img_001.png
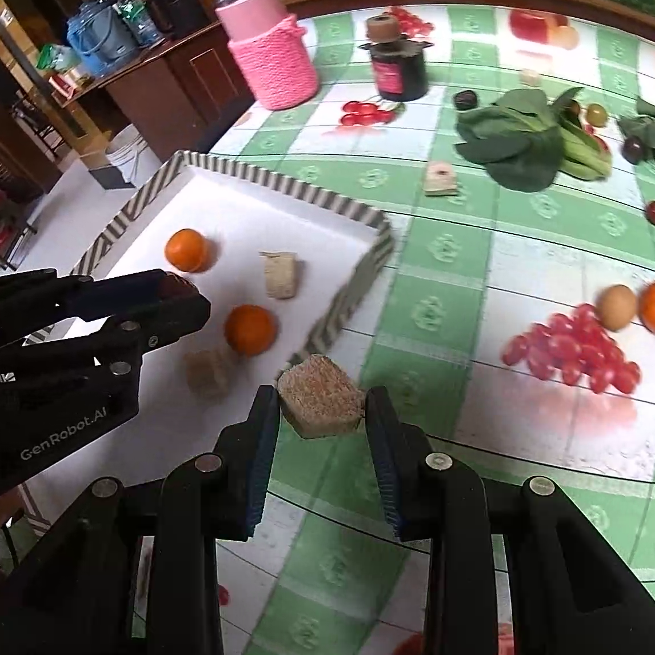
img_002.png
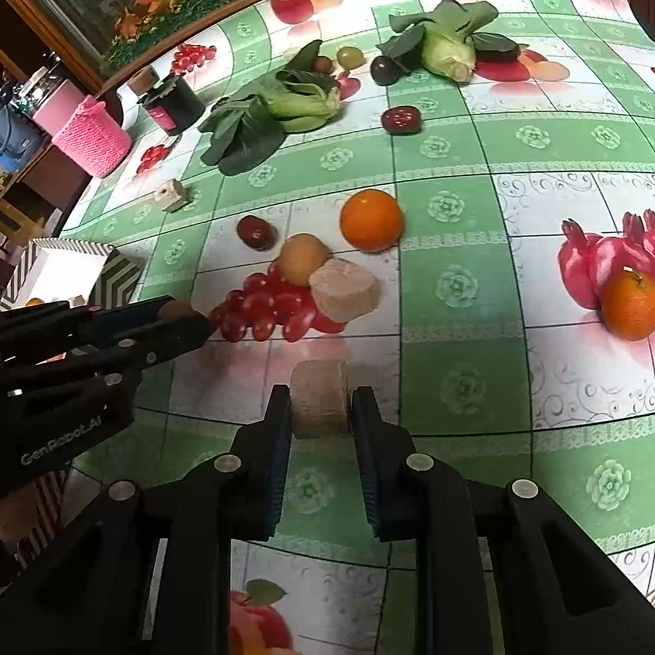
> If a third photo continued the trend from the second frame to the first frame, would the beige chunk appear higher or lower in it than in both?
Lower
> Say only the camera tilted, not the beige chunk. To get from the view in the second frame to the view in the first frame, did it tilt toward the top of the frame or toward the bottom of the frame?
Toward the top of the frame
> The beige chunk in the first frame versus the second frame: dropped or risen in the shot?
Dropped
